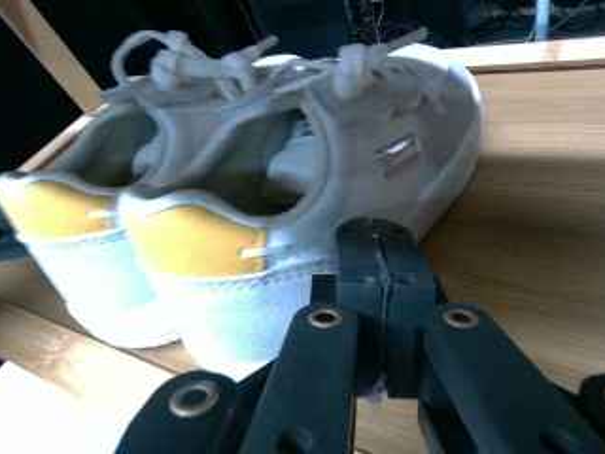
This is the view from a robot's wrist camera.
Between the point at (x=63, y=55) and the point at (x=494, y=142), the lens is nearest to the point at (x=494, y=142).
A string stretched from the point at (x=450, y=354) to the point at (x=63, y=55) would measure 14.5 in.
By my estimate, the point at (x=585, y=258) is 4.8 in from the camera.
The point at (x=157, y=383) sits 5.4 in from the camera.
The point at (x=157, y=383) and the point at (x=494, y=142) are 6.3 in apart.
